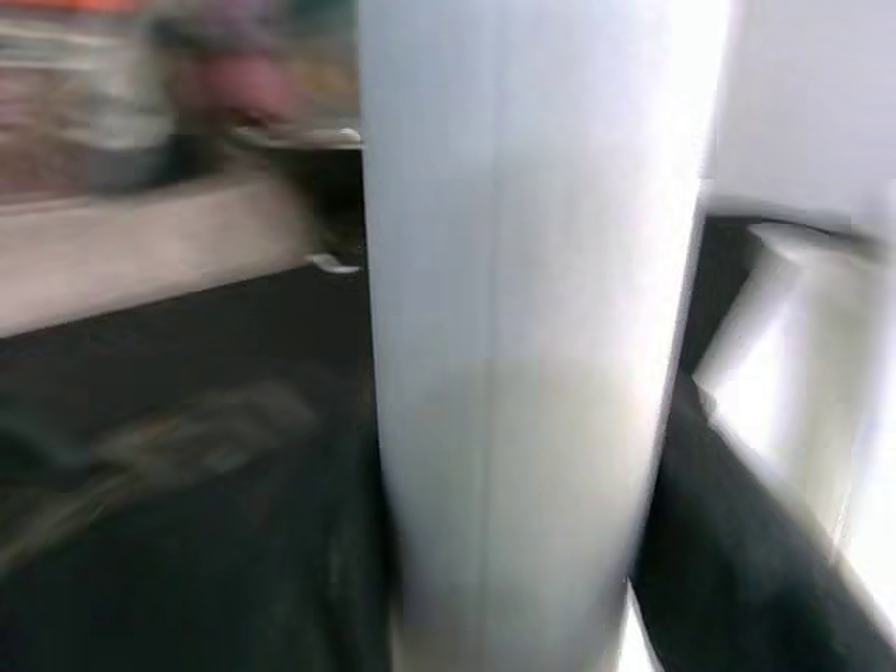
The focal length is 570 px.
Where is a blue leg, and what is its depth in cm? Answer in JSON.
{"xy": [539, 338], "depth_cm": 5.7}
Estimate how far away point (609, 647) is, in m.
0.08
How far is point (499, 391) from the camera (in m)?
0.06
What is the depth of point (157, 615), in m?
0.05
